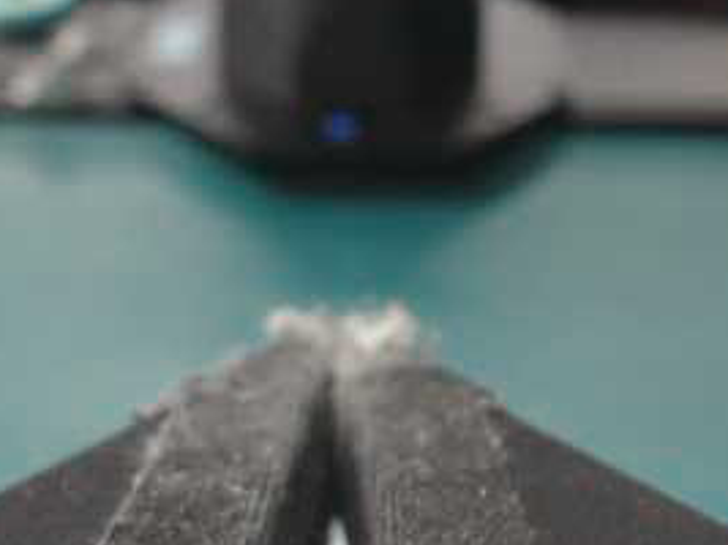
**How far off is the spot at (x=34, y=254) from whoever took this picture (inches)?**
29.8in

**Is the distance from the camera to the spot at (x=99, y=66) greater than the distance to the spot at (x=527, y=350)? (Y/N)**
Y

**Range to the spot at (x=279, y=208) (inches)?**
31.5in

